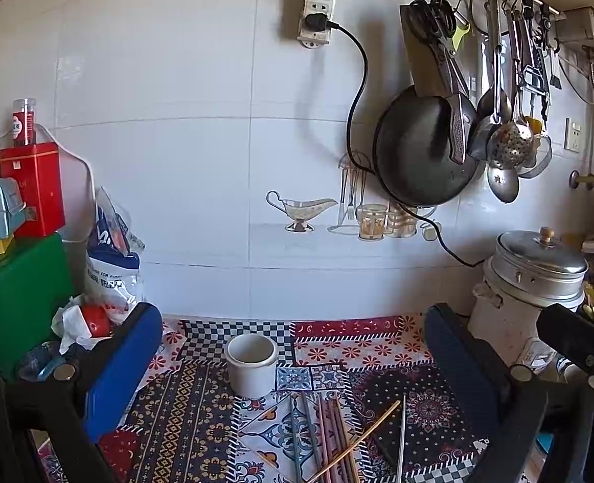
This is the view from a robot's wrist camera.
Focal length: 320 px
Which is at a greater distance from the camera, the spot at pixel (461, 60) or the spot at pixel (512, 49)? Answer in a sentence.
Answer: The spot at pixel (461, 60) is deeper.
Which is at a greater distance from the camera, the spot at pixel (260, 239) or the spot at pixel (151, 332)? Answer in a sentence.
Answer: The spot at pixel (260, 239) is deeper.
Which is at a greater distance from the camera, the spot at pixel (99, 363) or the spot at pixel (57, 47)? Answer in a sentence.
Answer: The spot at pixel (57, 47) is deeper.
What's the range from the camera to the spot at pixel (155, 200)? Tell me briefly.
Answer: Around 56.4 centimetres.
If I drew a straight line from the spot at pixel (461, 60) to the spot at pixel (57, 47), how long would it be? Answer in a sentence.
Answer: That's roughly 85.2 centimetres.
